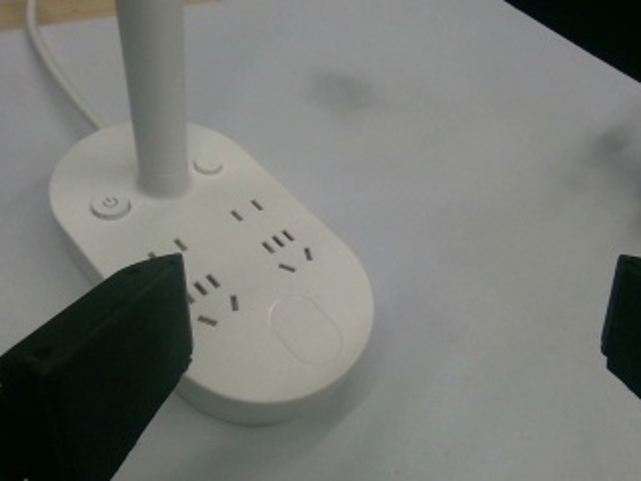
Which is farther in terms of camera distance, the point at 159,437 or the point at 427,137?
the point at 427,137

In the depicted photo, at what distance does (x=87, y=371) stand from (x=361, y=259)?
0.21 meters

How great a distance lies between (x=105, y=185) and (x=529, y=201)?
0.948 ft

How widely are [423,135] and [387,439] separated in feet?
0.79

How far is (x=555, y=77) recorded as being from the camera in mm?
471

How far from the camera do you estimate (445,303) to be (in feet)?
0.83

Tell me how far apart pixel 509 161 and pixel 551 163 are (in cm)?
4.6

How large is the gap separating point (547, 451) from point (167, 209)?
0.735 ft

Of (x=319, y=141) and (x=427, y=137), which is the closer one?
(x=319, y=141)

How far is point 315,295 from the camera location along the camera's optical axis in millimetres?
202

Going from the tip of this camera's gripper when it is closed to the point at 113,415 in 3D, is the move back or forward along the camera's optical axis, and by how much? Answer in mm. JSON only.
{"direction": "back", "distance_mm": 44}

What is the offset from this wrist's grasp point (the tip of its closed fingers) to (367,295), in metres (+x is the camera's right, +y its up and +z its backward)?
(0.004, -0.019, -0.096)

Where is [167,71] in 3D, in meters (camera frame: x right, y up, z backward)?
(-0.057, 0.063, -0.167)

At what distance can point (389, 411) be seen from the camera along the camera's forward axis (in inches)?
8.22

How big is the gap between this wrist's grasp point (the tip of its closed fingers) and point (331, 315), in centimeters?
9.1

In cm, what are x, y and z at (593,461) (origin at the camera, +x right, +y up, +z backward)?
(14.1, -11.4, -21.1)

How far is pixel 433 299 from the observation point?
0.25m

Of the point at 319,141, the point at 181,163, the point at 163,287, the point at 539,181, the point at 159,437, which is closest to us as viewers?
the point at 163,287

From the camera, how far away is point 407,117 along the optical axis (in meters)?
0.36

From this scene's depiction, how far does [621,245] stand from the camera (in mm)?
319

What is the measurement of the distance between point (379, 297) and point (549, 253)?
14.1cm

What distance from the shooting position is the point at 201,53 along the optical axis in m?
0.35

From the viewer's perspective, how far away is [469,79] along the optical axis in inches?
16.70

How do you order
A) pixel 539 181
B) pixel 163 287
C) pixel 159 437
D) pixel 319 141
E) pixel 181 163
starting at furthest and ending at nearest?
1. pixel 539 181
2. pixel 319 141
3. pixel 181 163
4. pixel 159 437
5. pixel 163 287

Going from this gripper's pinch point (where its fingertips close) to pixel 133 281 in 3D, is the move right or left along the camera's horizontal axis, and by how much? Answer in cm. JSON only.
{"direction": "left", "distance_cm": 5.2}

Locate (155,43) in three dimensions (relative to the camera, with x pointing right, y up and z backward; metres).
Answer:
(-0.058, 0.069, -0.158)

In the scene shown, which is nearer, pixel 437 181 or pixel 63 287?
pixel 63 287
